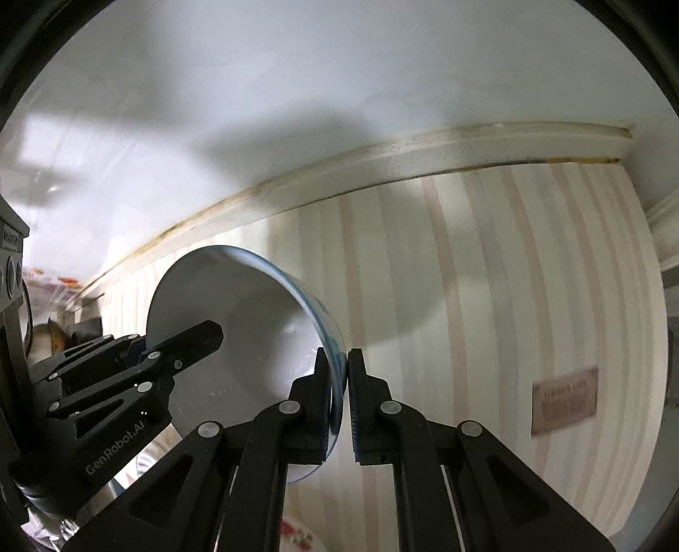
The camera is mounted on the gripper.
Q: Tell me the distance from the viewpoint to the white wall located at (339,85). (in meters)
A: Approximately 0.115 meters.
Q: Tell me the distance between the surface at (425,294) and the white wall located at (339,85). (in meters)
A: Approximately 0.152 meters.
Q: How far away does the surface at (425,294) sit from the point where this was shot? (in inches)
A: Approximately 7.3 inches.
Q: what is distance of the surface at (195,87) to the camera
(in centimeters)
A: Approximately 9.6 centimeters.
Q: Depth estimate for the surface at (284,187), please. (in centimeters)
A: Approximately 20.8 centimeters.
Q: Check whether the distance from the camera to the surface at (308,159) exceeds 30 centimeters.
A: No.
